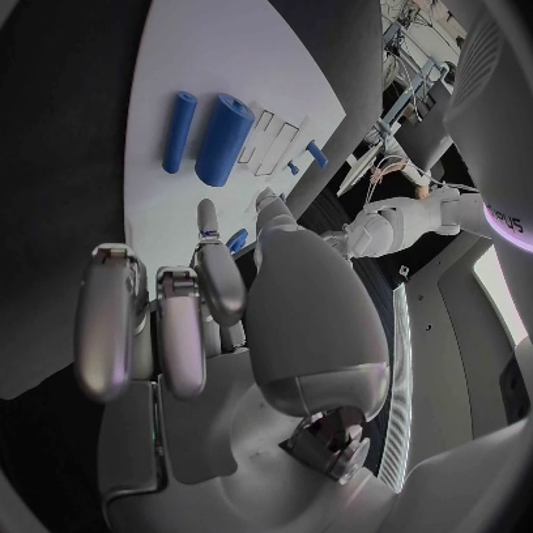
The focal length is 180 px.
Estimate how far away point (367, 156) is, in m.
1.30
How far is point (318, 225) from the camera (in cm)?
167.6
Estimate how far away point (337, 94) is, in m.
0.23
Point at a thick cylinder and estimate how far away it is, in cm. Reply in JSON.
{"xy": [231, 122], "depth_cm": 11.6}
